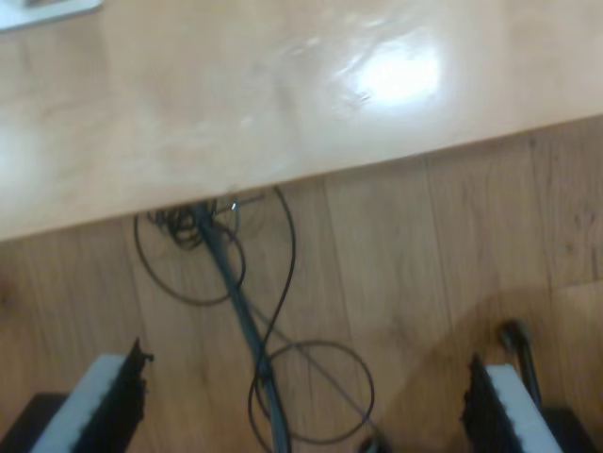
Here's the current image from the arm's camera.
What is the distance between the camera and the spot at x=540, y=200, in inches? 29.6 in from the camera.
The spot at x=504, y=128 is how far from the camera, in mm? Depth: 328 mm.
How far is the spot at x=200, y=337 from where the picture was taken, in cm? Roughly 79.4 cm.
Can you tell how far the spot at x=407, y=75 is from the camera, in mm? 322 mm or so.
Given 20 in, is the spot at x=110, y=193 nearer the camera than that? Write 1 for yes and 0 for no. 1
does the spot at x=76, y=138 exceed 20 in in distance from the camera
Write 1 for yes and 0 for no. 0
